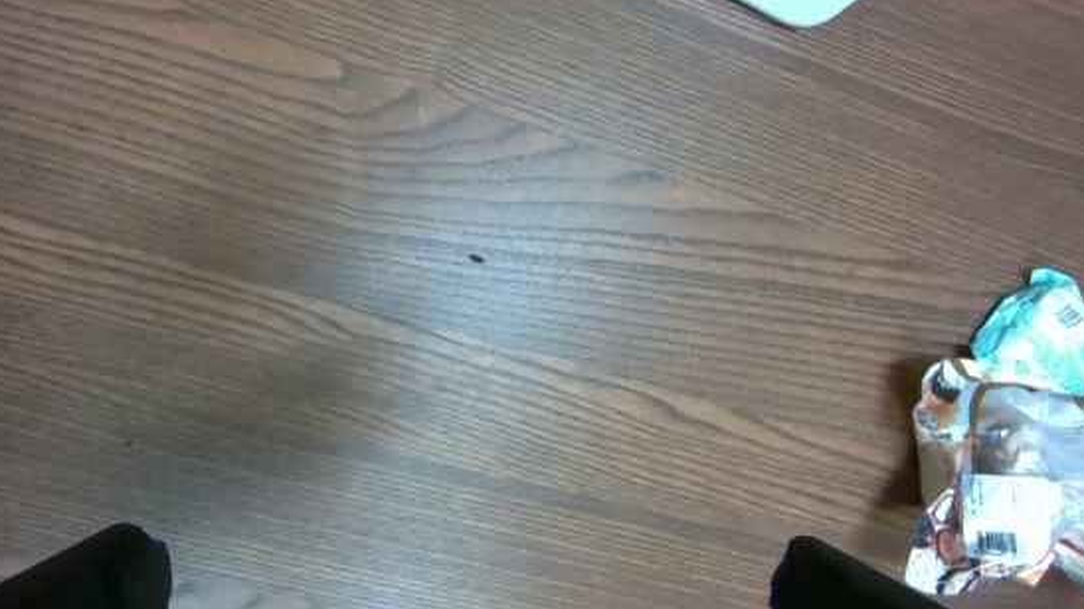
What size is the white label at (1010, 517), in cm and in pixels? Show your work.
Physical size ~ 4.7 cm
Edge pixels: (1008, 562), (1012, 477)
Apparent size = sqrt((1012 - 1008)**2 + (562 - 477)**2) = 85 px
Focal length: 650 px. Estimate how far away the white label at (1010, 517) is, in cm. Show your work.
Depth = focal length * physical size / apparent size = 650 * 4.7 / 85 = 35.9 cm
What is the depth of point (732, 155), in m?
0.37
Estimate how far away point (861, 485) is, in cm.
40.6
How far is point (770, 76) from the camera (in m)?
0.37
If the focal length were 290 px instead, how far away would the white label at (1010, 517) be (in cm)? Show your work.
Depth = focal length * physical size / apparent size = 290 * 4.7 / 85 = 16.0 cm
